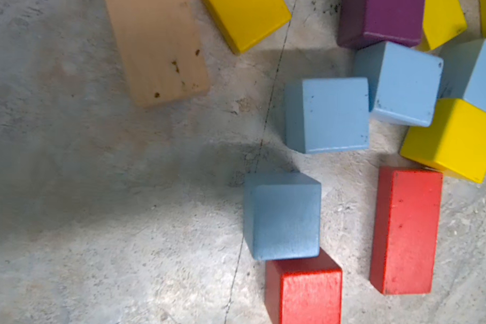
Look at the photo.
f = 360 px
Prompt: If a detector's box slid from the blue cube at (483, 70) onto the brick at (408, 188) by mistake, did it slide left or right?
Response: left

Prompt: If the picture were rotated 90 degrees to the left, would the brick at (408, 188) sit above or below the blue cube at (483, 70)?
Response: below

